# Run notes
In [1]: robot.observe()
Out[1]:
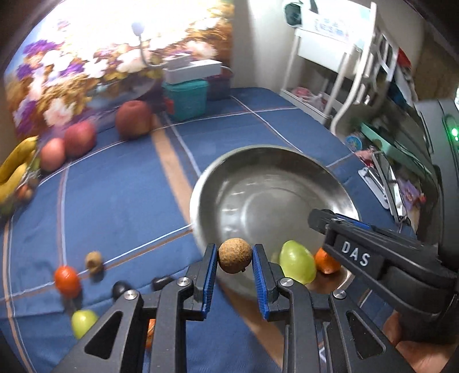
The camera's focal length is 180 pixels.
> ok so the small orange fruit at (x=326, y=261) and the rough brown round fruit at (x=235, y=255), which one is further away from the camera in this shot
small orange fruit
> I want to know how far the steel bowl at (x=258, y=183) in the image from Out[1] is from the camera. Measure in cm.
25.7
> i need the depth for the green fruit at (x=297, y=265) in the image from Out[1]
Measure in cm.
16.1
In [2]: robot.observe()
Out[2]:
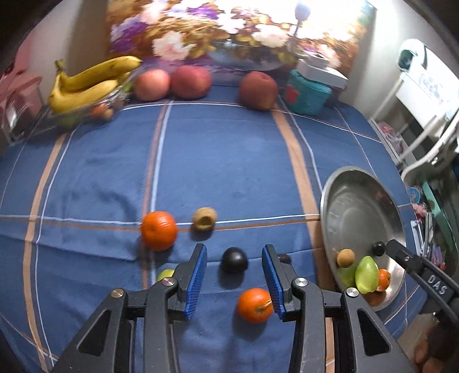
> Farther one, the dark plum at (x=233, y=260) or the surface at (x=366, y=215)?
surface at (x=366, y=215)
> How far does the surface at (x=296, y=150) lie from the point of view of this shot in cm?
26.2
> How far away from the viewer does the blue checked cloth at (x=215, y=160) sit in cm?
22.9
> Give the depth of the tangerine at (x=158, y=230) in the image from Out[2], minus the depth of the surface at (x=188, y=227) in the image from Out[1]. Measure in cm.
-5.4
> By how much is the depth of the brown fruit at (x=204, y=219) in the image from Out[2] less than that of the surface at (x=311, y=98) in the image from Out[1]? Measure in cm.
30.9
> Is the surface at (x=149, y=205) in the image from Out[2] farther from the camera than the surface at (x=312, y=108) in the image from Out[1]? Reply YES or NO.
NO
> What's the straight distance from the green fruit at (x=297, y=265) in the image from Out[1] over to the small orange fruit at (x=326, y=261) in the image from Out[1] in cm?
4.6
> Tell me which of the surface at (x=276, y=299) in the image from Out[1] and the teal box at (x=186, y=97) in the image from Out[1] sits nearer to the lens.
surface at (x=276, y=299) in the image from Out[1]
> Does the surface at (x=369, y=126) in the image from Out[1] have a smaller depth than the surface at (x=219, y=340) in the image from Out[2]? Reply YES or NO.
NO
